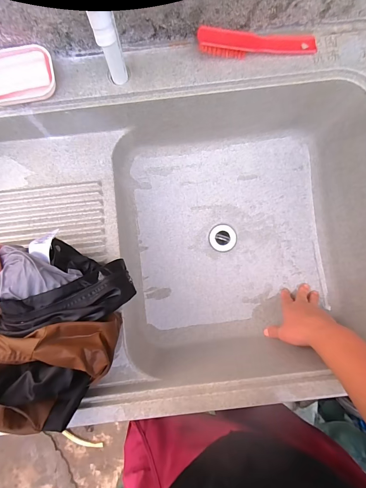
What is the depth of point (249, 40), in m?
0.404
